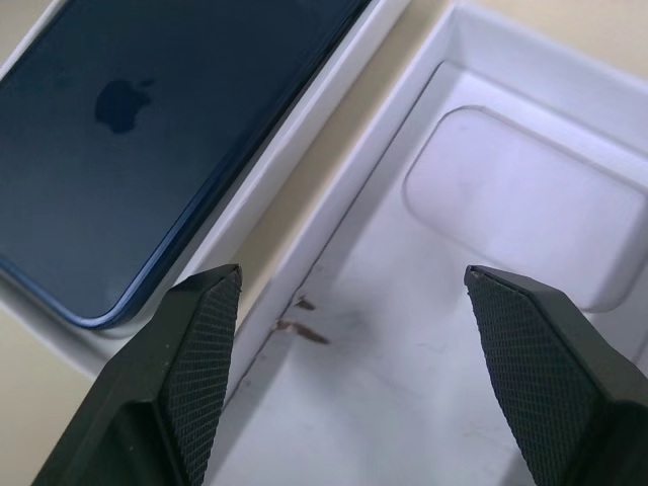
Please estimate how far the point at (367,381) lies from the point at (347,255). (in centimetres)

I get 3.9 centimetres.

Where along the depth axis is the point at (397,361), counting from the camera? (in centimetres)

It's about 11.9 centimetres away.

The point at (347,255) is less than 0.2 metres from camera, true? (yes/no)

yes

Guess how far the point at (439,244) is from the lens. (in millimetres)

125 millimetres from the camera.

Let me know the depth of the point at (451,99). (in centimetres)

That's 13.3 centimetres.

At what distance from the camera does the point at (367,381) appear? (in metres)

The depth is 0.119 metres.

